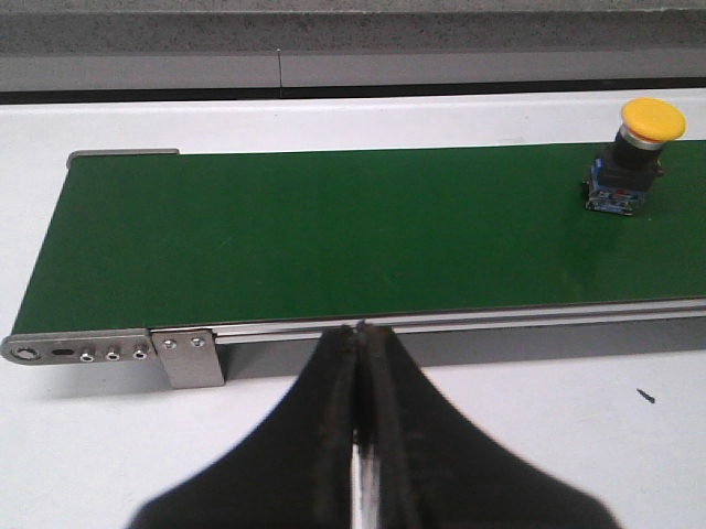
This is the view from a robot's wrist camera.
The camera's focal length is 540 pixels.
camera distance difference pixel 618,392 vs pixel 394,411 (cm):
29.9
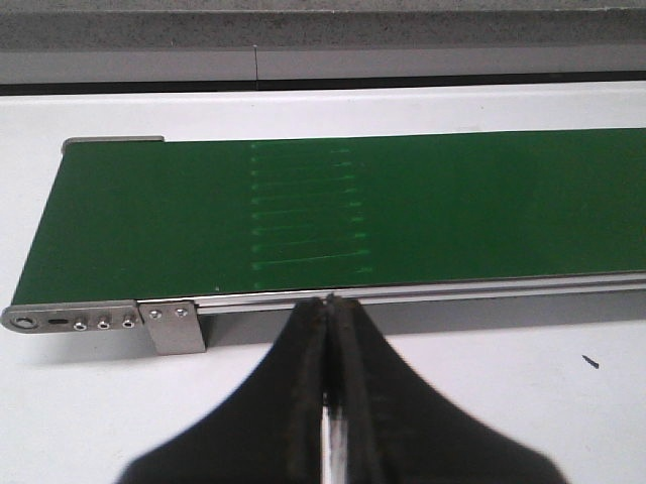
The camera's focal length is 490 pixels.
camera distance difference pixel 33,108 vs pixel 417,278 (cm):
18.8
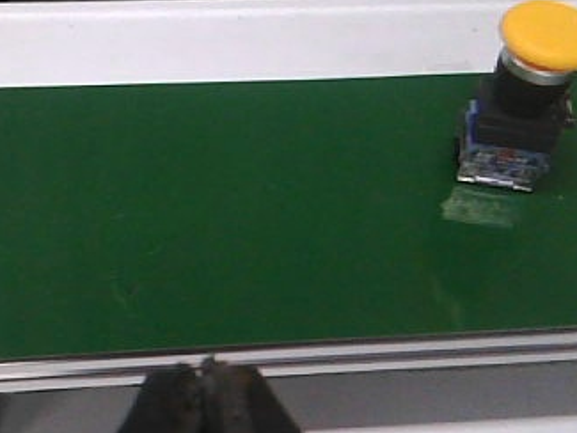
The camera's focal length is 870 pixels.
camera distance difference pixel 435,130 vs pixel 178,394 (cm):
31.9
